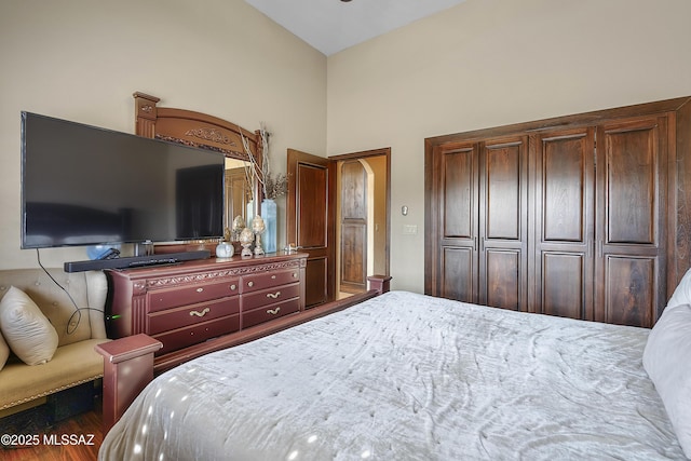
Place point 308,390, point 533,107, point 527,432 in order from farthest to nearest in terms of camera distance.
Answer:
1. point 533,107
2. point 308,390
3. point 527,432

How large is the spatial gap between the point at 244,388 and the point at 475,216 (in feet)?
9.78

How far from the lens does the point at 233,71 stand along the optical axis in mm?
3402

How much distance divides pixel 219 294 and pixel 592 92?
3.61 meters

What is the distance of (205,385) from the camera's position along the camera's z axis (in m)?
1.03

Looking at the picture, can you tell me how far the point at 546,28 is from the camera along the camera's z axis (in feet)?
9.89

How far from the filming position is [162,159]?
102 inches

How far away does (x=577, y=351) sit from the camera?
1.40m

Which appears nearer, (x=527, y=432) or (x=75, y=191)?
(x=527, y=432)

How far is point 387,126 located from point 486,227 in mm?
1701

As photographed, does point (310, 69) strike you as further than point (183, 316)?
Yes

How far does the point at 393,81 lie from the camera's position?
3.97 metres

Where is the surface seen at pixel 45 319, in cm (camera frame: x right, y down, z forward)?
(-174, 51, 190)

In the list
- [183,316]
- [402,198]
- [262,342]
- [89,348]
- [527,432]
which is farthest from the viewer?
[402,198]

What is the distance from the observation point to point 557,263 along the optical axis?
9.91 feet

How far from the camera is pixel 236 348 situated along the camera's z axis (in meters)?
1.33

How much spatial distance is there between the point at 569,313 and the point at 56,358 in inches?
151

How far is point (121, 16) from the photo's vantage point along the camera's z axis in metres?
2.53

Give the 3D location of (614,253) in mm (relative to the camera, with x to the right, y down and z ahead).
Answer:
(2275, 192, 2766)

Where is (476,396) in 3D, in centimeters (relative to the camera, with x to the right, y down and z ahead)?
(41, 51, 101)

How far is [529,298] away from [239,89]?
361 cm

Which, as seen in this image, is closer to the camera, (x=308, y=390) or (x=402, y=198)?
(x=308, y=390)

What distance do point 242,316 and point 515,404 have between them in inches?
92.9
